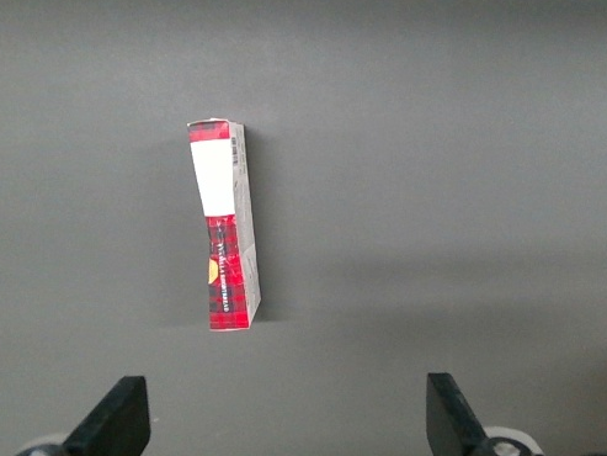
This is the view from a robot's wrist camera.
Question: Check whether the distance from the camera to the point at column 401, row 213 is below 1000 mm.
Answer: yes

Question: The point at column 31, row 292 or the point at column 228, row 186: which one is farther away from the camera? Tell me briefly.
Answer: The point at column 31, row 292 is the farther one.

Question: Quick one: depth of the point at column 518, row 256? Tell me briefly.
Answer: Looks like 535 mm.

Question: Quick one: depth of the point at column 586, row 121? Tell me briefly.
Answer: It's about 503 mm away.

